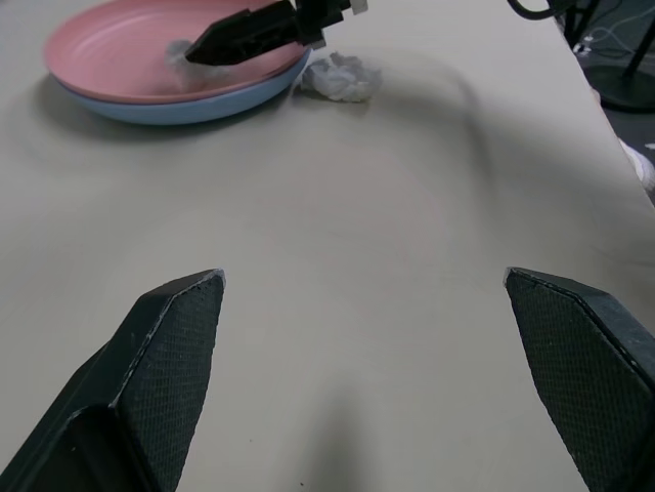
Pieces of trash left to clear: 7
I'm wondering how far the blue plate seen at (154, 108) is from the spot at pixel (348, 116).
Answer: Best guess: 126mm.
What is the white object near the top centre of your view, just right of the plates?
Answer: A crumpled piece of white paper or tissue
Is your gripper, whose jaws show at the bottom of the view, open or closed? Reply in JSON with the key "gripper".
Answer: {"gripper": "open"}
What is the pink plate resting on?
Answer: The pink plate is resting on a blue plate.
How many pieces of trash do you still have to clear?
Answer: 7 pieces
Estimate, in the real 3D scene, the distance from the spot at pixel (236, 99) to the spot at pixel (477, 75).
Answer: It's about 194mm.
